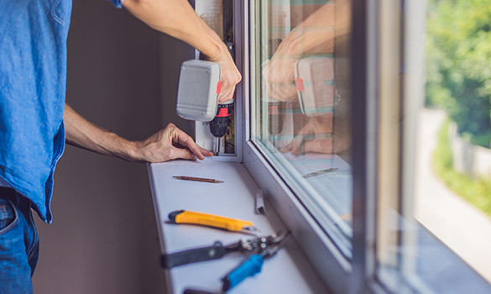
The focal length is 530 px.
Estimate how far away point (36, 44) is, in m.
0.97
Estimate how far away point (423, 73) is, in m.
0.56
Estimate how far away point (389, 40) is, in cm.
56.5
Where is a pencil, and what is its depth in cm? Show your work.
Location: (197, 179)
Edge pixels: (173, 176), (222, 181)
Span in pixels = sqrt((222 - 173)^2 + (181 - 176)^2) = 49 px
True span ≈ 9.5 cm
Depth = focal length * true span / span in pixels = 530 * 9.5 / 49 = 102.8 cm
